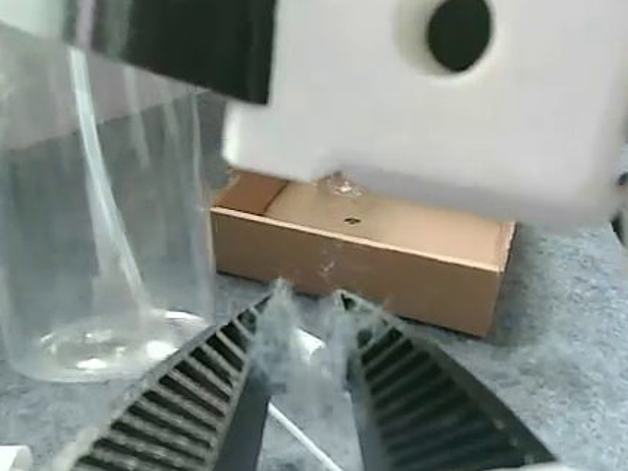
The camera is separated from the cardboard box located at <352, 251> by 32.2 centimetres.
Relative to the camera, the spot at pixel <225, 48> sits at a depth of 7.2 centimetres.
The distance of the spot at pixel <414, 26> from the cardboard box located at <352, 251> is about 26.1 centimetres.
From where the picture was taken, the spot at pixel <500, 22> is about 6.0 centimetres away.
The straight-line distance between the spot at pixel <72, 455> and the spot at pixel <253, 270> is 25.7 centimetres.
